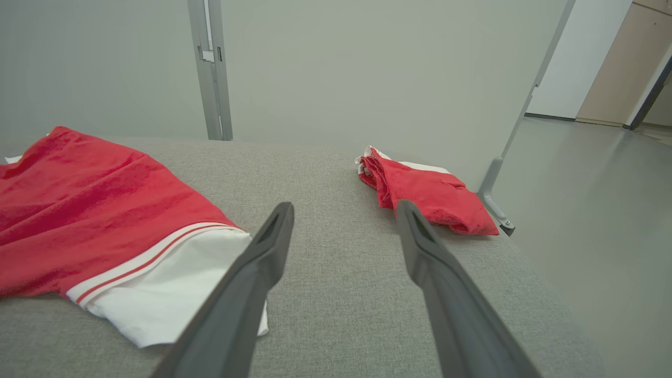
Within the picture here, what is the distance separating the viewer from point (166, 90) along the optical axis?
717 millimetres

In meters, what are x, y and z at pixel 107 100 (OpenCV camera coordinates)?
(-0.656, -0.254, 0.709)

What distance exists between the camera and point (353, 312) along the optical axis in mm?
225

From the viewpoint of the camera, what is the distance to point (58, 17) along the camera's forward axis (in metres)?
0.583

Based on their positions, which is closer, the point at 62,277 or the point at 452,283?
the point at 452,283

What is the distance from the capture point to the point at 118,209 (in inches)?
10.35

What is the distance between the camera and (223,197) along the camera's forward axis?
0.324 metres

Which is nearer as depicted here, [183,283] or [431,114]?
[183,283]

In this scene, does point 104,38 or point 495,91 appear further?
point 495,91

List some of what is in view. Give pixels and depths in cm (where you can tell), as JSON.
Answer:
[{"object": "white sleeve", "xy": [174, 293], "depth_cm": 20.8}, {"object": "floor", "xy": [604, 209]}]

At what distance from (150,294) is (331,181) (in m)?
0.258

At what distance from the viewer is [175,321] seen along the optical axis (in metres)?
0.187

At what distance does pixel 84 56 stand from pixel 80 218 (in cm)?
68.2

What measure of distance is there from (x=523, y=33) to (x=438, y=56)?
0.846 ft

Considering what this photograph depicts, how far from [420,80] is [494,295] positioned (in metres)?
0.692

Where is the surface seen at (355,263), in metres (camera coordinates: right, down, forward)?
(0.018, 0.076, 0.266)

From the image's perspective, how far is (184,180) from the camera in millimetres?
343

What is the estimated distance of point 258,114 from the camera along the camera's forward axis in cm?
79.7
